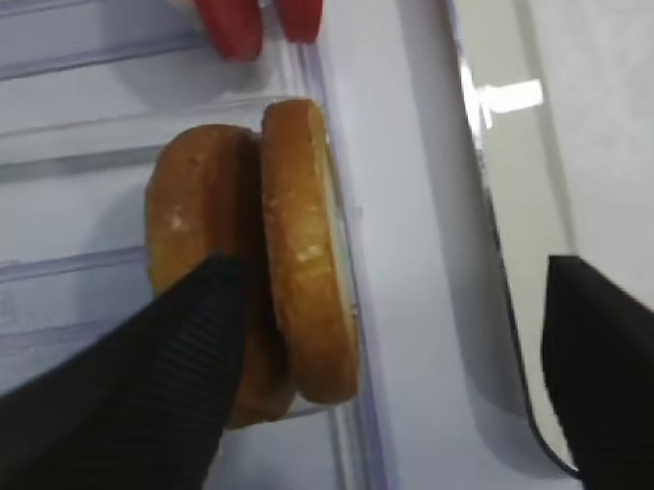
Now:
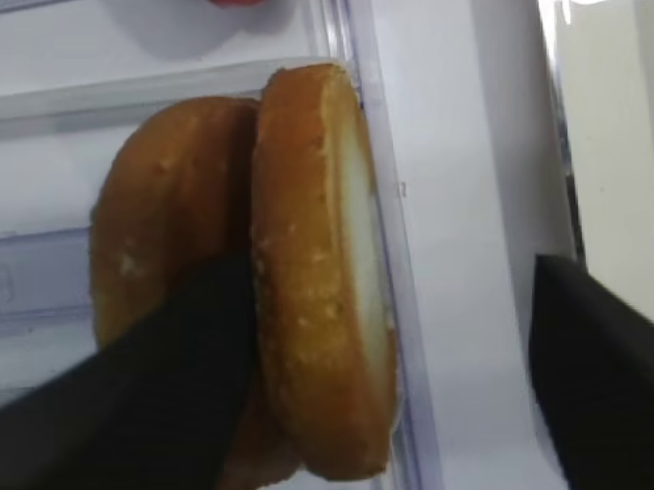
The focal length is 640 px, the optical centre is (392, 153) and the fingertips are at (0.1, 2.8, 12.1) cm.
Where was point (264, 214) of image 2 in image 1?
[272, 184]
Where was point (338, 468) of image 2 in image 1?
[324, 391]
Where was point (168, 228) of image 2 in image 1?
[203, 199]
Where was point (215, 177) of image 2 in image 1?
[229, 174]
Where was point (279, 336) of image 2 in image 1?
[285, 265]
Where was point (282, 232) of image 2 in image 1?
[286, 195]
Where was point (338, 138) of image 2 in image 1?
[320, 142]
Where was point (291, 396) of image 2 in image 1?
[293, 310]
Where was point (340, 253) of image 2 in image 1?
[325, 214]
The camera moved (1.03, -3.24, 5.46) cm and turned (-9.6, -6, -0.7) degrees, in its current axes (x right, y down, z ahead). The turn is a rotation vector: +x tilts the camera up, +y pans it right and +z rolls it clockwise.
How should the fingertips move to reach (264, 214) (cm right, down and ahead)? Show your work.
Match in image 1: (272, 184)
Lens distortion: small
With the camera's turn undone = (272, 184) rotated by (9.6, 6, 0.7) degrees = (340, 76)
Shift in y = 76 - 214 = -138 px
Pixels from centre = 76 - 153 = -77 px
Depth = (focal length * move down - pixels from centre * move ahead) / shift = (640 * (-3.24) - (-77) * 5.46) / (-138) = (-2073.6 - (-420.42)) / (-138) = -1653.18 / (-138) = 12.0 cm
Right of the camera = (x - centre x) * depth / focal length = (264 - 392) * 12.0 / 640 = -2.4 cm
Down from the camera = (y - centre y) * depth / focal length = (214 - 153) * 12.0 / 640 = 1.1 cm
From the fingertips = (right, down, depth) - fingertips = (-2.4, 1.1, 12.0) - (0.1, 2.8, 12.1) = (-2.5, -1.7, -0.1) cm
Is that point where the fingertips would close? maybe
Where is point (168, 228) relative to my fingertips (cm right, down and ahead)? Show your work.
Match in image 1: (203, 199)
Lens distortion: small
With the camera's turn undone = (203, 199) rotated by (9.6, 6, 0.7) degrees = (274, 90)
Shift in y = 90 - 228 = -138 px
Pixels from centre = 90 - 153 = -63 px
Depth = (focal length * move down - pixels from centre * move ahead) / shift = (640 * (-3.24) - (-63) * 5.46) / (-138) = (-2073.6 - (-343.98)) / (-138) = -1729.62 / (-138) = 12.5 cm
Right of the camera = (x - centre x) * depth / focal length = (168 - 392) * 12.5 / 640 = -4.4 cm
Down from the camera = (y - centre y) * depth / focal length = (228 - 153) * 12.5 / 640 = 1.5 cm
From the fingertips = (right, down, depth) - fingertips = (-4.4, 1.5, 12.5) - (0.1, 2.8, 12.1) = (-4.5, -1.3, 0.4) cm
Is that point where the fingertips would close? maybe
